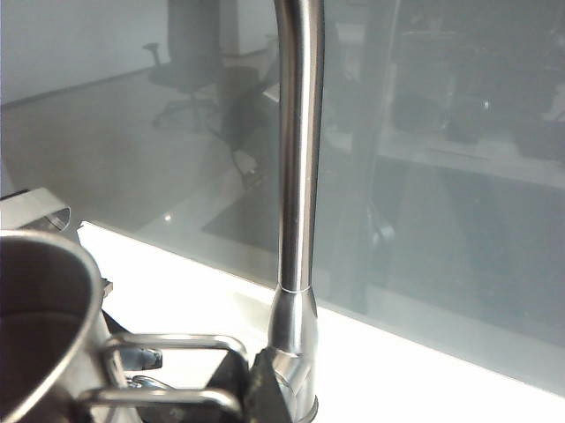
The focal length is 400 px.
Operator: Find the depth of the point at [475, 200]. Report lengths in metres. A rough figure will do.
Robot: approximately 0.27 m
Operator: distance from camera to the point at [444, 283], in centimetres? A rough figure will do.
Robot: approximately 31 cm
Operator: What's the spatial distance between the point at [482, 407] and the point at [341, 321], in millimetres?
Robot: approximately 131 mm
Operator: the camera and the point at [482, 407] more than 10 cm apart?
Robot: yes
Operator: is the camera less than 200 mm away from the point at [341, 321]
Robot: no
